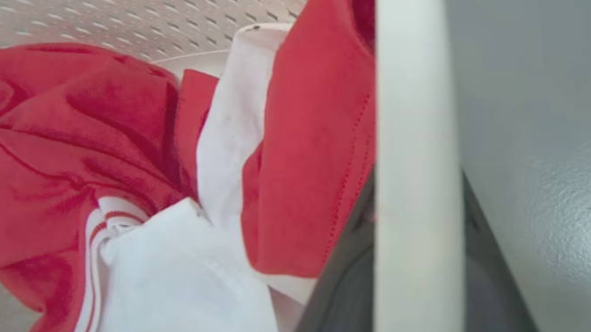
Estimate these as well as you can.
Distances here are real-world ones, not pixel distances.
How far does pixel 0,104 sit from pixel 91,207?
61 mm
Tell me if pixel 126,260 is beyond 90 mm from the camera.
yes
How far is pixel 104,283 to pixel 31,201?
48 mm
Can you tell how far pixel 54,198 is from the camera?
204 mm
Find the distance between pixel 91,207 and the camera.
199 mm
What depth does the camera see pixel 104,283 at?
193 mm
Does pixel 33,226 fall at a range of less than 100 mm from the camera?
no
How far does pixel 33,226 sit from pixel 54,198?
15 mm
